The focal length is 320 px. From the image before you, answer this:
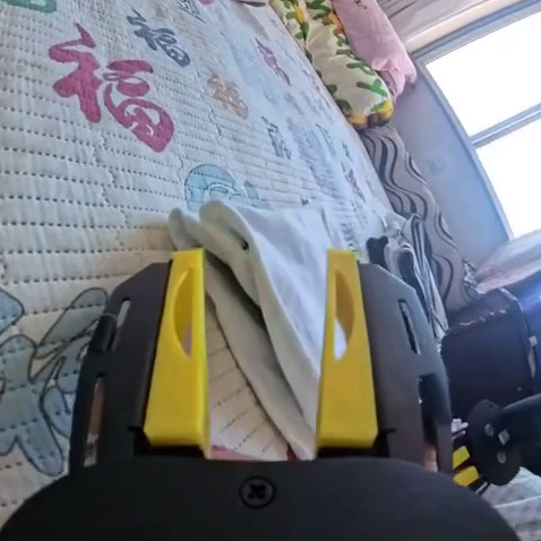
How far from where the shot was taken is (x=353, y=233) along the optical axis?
633mm

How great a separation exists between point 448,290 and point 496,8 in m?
2.198

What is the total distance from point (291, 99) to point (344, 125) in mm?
651

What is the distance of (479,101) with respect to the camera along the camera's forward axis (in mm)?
1767

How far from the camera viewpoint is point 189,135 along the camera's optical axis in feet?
0.913

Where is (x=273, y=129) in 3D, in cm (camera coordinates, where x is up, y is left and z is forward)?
(21.1, -0.5, 44.7)

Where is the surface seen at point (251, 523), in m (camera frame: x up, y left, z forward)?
(-0.043, 0.003, 0.044)

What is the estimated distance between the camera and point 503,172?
5.656 feet

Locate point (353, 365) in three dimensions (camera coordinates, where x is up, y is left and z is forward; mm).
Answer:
(-24, -21, 77)

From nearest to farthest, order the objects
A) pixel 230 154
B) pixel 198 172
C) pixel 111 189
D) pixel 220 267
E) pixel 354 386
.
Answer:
pixel 354 386, pixel 111 189, pixel 220 267, pixel 198 172, pixel 230 154

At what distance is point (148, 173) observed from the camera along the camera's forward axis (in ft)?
0.701

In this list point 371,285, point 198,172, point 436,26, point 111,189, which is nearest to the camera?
point 371,285

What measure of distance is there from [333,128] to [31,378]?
0.936 m

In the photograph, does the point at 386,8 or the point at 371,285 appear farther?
the point at 386,8

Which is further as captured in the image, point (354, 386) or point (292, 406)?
point (292, 406)

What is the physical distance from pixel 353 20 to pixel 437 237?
1.283 meters

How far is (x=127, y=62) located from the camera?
0.234 m

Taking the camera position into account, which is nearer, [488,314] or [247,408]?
[247,408]

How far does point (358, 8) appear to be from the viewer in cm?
137.4

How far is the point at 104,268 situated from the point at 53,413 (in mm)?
79

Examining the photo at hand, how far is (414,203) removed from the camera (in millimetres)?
1562

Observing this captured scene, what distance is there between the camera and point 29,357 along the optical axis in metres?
0.109

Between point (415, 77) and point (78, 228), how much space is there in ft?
7.263
